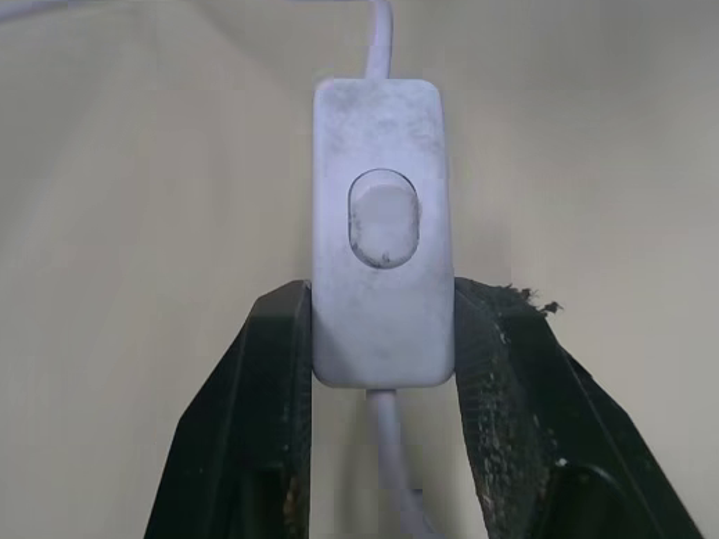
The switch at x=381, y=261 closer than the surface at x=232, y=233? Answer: yes
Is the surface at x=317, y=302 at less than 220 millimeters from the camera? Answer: yes
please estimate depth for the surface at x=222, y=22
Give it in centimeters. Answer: The camera is 25.3 centimeters from the surface at x=222, y=22.
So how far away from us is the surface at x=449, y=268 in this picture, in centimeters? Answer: I'd say 9.4 centimeters.
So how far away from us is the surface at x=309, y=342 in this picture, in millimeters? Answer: Somewhere near 86 millimeters.
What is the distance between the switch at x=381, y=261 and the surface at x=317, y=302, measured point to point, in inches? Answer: Roughly 0.5 inches in a straight line.
